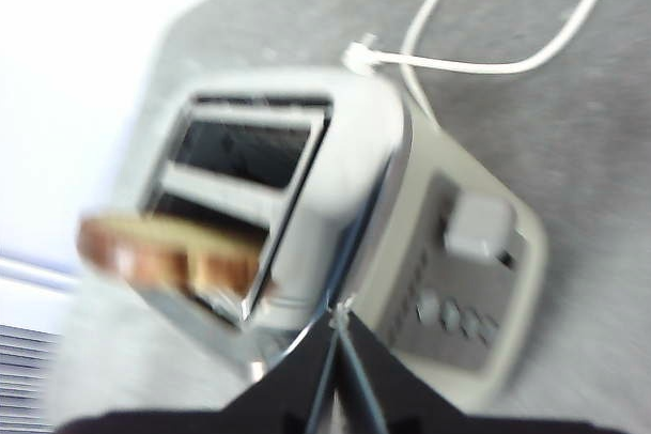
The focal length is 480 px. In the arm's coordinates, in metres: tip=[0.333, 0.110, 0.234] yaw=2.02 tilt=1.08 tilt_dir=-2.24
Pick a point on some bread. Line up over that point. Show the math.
Bread: pixel (152, 251)
Going straight down, the gripper lands at: (586, 425)
Error right in the picture ≈ -0.104 m
Error up in the picture ≈ 0.052 m
Picture right, in the arm's axes = (cos(yaw), sin(yaw)) = (cos(2.02), sin(2.02)) = (-0.434, 0.901)
Picture up, in the arm's axes = (-sin(yaw), cos(yaw)) = (-0.901, -0.434)
Move = error right × picture right + error up × picture up = -0.104 × (-0.434, 0.901) + 0.052 × (-0.901, -0.434) = (-0.002, -0.116) m
Target = tip + move = (0.333, 0.110) + (-0.002, -0.116) = (0.331, -0.006) m
Distance to move = √((-0.002)² + (-0.116)²) = 0.116 m
Lined up before moving (within 0.02 m)? 0.116 ≥ 0.02, so no
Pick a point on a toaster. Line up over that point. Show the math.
Toaster: pixel (380, 219)
Going straight down, the gripper lands at: (586, 425)
Error right in the picture ≈ -0.016 m
Error up in the picture ≈ 0.059 m
Picture right, in the arm's axes = (cos(yaw), sin(yaw)) = (cos(2.02), sin(2.02)) = (-0.434, 0.901)
Picture up, in the arm's axes = (-sin(yaw), cos(yaw)) = (-0.901, -0.434)
Move = error right × picture right + error up × picture up = -0.016 × (-0.434, 0.901) + 0.059 × (-0.901, -0.434) = (-0.046, -0.040) m
Target = tip + move = (0.333, 0.110) + (-0.046, -0.040) = (0.287, 0.070) m
Distance to move = √((-0.046)² + (-0.040)²) = 0.061 m
Lined up before moving (within 0.02 m)? 0.061 ≥ 0.02, so no
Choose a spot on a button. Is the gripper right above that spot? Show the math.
Button: pixel (428, 297)
Going straight down, the gripper lands at: (586, 425)
Error right in the picture ≈ -0.025 m
Error up in the picture ≈ 0.043 m
Picture right, in the arm's axes = (cos(yaw), sin(yaw)) = (cos(2.02), sin(2.02)) = (-0.434, 0.901)
Picture up, in the arm's axes = (-sin(yaw), cos(yaw)) = (-0.901, -0.434)
Move = error right × picture right + error up × picture up = -0.025 × (-0.434, 0.901) + 0.043 × (-0.901, -0.434) = (-0.028, -0.041) m
Target = tip + move = (0.333, 0.110) + (-0.028, -0.041) = (0.305, 0.069) m
Distance to move = √((-0.028)² + (-0.041)²) = 0.050 m
Lined up (within 0.02 m)? 0.050 ≥ 0.02, so no
